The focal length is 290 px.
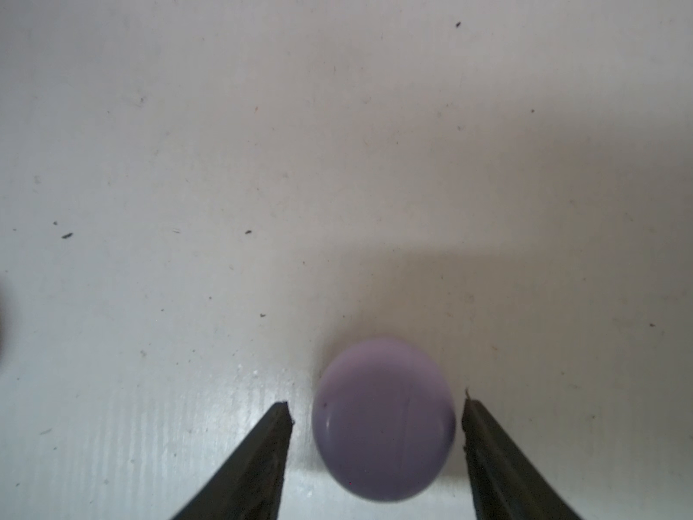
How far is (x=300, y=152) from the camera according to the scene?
0.119 meters

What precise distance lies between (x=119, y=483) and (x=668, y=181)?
24.0 cm

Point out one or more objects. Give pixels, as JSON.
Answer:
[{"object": "lavender case", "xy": [384, 423]}]

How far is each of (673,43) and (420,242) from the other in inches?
4.99

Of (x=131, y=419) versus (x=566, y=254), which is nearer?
(x=566, y=254)

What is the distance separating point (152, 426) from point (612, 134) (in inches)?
8.30

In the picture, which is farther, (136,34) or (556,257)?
(136,34)

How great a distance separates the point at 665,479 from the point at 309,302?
147mm

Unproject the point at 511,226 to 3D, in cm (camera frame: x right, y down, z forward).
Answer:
(6.5, -1.2, 10.8)

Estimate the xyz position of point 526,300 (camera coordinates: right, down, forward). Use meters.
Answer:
(0.070, 0.015, 0.107)

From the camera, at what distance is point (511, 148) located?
109 millimetres

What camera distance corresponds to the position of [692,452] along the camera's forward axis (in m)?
0.097

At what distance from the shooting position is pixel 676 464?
0.321 ft

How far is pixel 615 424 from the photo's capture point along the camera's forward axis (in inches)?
3.99

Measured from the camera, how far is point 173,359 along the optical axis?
4.86 inches

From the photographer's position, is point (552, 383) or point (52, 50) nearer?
point (552, 383)

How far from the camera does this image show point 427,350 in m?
0.112

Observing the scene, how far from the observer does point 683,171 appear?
0.327ft
